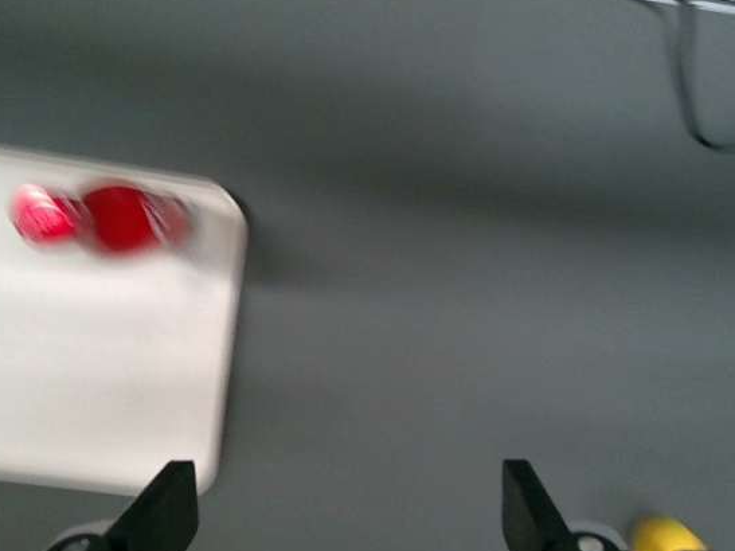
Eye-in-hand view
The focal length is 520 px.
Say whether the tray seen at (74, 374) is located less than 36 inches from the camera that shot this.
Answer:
yes
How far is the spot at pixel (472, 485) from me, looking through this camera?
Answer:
around 18.5 inches
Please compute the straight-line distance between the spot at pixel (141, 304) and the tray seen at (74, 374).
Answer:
around 3.2 inches
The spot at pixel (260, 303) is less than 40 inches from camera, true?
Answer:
yes
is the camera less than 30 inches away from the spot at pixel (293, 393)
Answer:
yes
